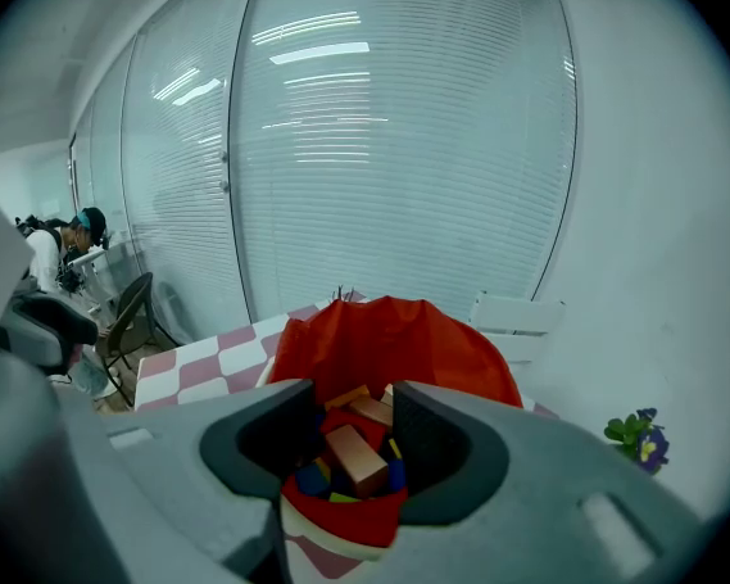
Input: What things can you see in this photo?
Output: I can see gripper jaws, colorful blocks in a red-lined container, a checkered tablecloth, chairs, flowers, glass panels with blinds, and a person in the background.
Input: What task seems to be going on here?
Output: Picking up or placing blocks
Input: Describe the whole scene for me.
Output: A gripper is held over a red-lined container of colorful blocks on a table with a checkered cloth. Behind the table are large glass panels with blinds, with a white chair and some purple flowers off to the right. On the left, a person in a dark cap is leaning forward near a dark chair.
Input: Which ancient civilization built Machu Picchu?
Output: The Inca built Machu Picchu in the 15th century.
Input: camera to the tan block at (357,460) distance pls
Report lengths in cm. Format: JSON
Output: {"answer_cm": 13.1}
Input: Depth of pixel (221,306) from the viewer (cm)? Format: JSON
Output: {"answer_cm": 82.3}
